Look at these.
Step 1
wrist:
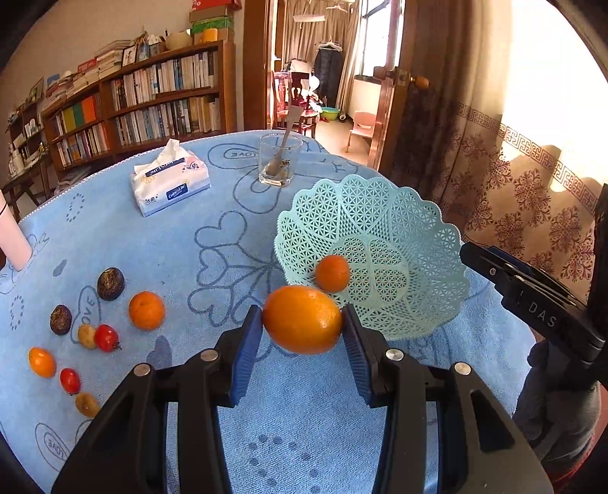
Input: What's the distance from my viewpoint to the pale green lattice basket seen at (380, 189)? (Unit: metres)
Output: 0.299 m.
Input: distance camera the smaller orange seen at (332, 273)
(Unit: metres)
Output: 0.227 m.
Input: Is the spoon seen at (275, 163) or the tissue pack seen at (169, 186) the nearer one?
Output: The tissue pack.
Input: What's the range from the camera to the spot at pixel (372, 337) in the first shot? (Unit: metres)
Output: 0.091 m.
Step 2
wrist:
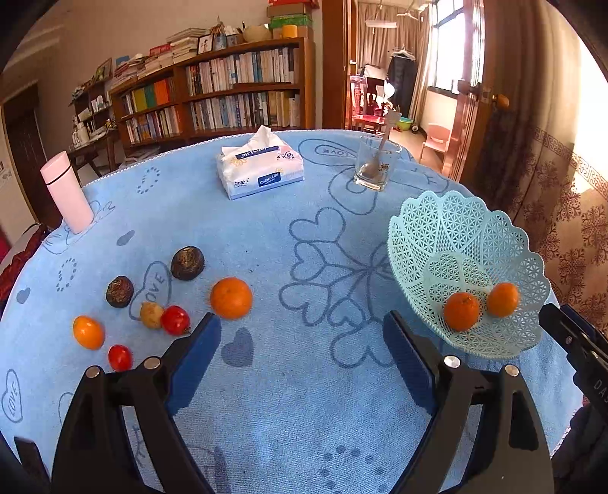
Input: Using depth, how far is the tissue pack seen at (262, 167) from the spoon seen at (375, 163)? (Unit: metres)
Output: 0.174 m.
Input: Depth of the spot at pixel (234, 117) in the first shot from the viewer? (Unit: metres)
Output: 1.165 m.
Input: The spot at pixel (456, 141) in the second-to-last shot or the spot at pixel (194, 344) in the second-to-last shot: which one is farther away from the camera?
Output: The spot at pixel (456, 141) in the second-to-last shot.
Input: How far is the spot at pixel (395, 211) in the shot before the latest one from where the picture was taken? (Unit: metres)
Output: 0.298 m.
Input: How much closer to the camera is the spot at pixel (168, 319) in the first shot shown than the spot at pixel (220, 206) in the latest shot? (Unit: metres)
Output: 0.122 m.
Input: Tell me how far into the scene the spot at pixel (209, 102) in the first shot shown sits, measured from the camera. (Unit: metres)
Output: 0.983 m.
